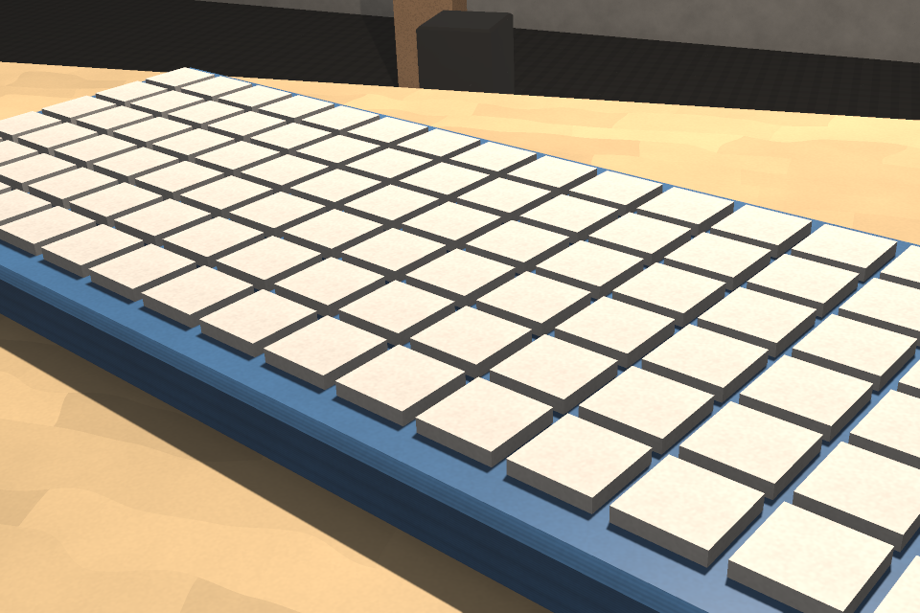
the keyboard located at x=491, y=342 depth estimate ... 0.206 m.
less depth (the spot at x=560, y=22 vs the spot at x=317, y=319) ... The spot at x=317, y=319.
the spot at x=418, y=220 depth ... 0.258 m.
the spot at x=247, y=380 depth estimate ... 0.203 m.
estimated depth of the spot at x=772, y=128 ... 0.354 m.
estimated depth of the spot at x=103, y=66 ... 2.767 m.
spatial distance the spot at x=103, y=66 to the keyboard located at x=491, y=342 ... 2.771 m.
